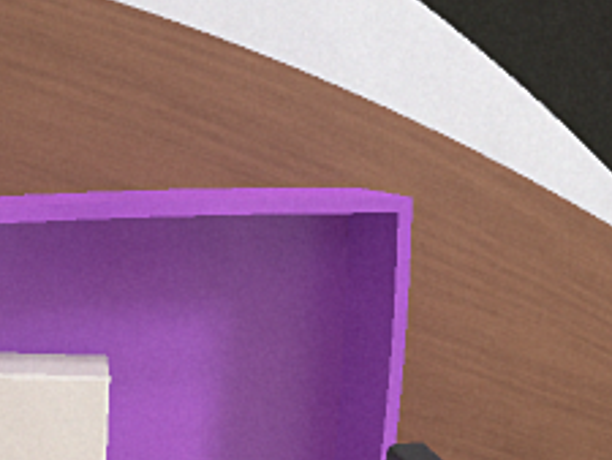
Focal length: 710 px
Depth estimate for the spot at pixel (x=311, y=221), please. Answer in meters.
0.258 m
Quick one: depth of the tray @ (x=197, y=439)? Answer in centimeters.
25.4 cm
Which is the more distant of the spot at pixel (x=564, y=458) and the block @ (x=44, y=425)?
the spot at pixel (x=564, y=458)
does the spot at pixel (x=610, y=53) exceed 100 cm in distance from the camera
no
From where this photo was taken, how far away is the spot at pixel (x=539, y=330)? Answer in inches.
11.8 in
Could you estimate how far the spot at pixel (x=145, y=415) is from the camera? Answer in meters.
0.246 m
